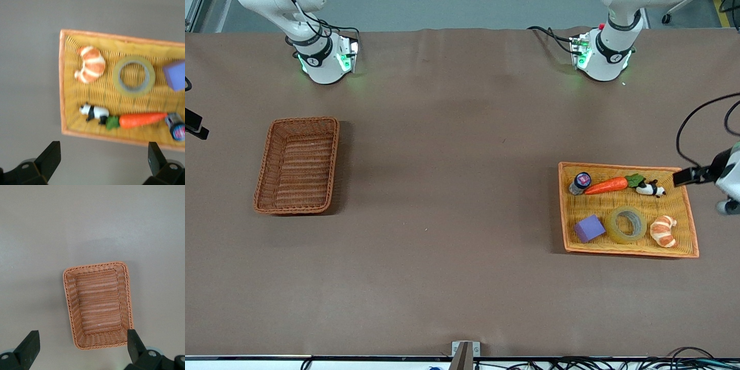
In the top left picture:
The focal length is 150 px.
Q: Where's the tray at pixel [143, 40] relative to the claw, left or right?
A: Easy: right.
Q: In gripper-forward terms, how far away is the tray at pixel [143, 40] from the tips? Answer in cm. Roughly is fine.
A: Roughly 20cm.
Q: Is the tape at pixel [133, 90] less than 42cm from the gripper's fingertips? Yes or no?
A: Yes
